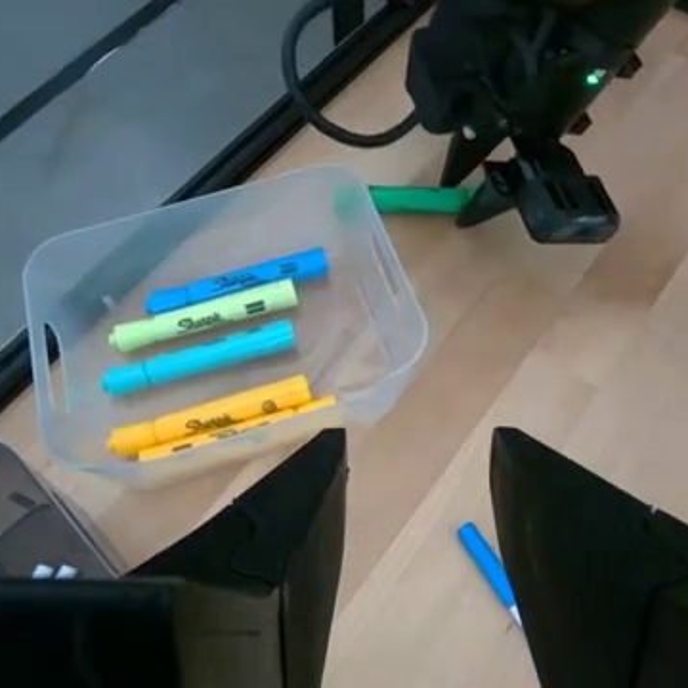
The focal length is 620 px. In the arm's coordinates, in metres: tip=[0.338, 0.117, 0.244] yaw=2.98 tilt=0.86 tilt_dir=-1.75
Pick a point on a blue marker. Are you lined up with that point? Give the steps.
Blue marker: at (302, 266)
Where the gripper would land if lowered straight down: (356, 618)
Offset right in the picture ~ -0.033 m
Offset up in the picture ~ 0.210 m
Picture right, in the arm's axes = (cos(yaw), sin(yaw)) = (cos(2.98), sin(2.98)) = (-0.987, 0.161)
Picture up, in the arm's axes = (-sin(yaw), cos(yaw)) = (-0.161, -0.987)
Move = offset right * picture right + offset up * picture up = -0.033 * (-0.987, 0.161) + 0.210 * (-0.161, -0.987) = (-0.001, -0.213) m
Goal = tip + move = (0.338, 0.117) + (-0.001, -0.213) = (0.337, -0.096) m
Distance to move = sqrt((-0.001)**2 + (-0.213)**2) = 0.213 m
Lined up (within 0.02 m)? 0.213 >= 0.02, so no
